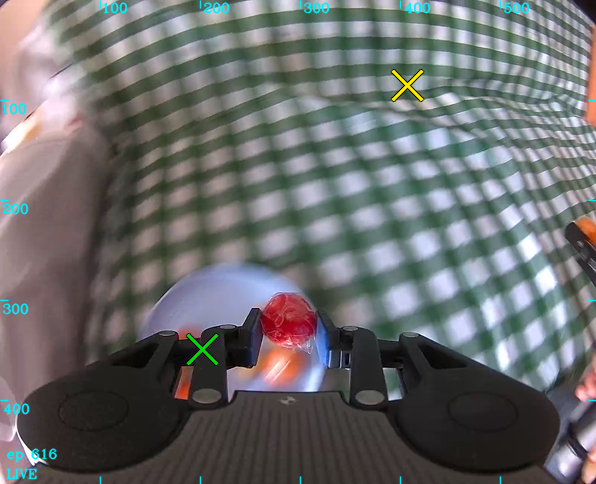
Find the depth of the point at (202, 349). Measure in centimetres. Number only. 8.3
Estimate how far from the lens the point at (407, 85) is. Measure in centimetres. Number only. 45.0
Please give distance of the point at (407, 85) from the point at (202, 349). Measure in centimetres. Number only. 57.5
